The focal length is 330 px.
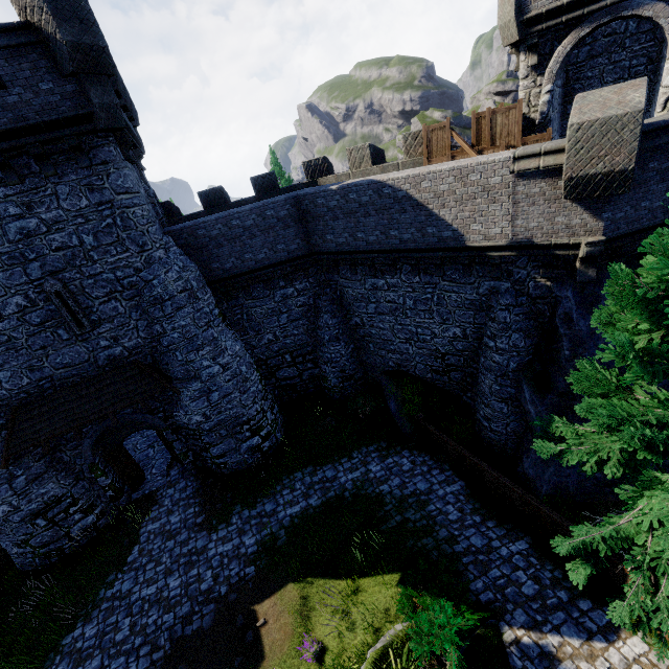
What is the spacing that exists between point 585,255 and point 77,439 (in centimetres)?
1800

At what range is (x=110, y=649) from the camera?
10.5 m

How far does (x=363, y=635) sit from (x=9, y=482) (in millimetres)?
13563

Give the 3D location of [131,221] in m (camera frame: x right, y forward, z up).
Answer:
(-7.10, 11.69, 3.96)

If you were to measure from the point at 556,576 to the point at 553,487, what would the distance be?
138 inches

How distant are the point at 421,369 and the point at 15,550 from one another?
60.9 ft

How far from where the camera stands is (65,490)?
44.8ft

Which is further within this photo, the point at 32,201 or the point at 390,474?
the point at 390,474

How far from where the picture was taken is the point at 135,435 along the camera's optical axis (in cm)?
1992

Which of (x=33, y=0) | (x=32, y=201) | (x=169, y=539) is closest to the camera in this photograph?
(x=33, y=0)

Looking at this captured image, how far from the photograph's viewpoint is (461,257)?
11.8 m

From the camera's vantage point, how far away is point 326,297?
16.6m

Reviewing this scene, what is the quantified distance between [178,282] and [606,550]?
1430 cm

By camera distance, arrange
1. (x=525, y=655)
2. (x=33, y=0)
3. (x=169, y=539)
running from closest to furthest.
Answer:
(x=525, y=655)
(x=33, y=0)
(x=169, y=539)

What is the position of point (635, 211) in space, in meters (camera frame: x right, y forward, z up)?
(8.09, 9.01, 3.31)

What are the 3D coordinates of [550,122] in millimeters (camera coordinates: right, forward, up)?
(7628, 11820, 7480)

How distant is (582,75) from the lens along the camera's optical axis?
13695mm

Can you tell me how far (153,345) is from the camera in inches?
531

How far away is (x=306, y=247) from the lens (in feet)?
50.1

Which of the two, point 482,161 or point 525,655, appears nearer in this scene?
point 525,655

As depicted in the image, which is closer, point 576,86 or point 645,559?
point 645,559

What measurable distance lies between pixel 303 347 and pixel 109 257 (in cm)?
959

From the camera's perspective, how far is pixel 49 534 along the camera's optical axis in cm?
1339
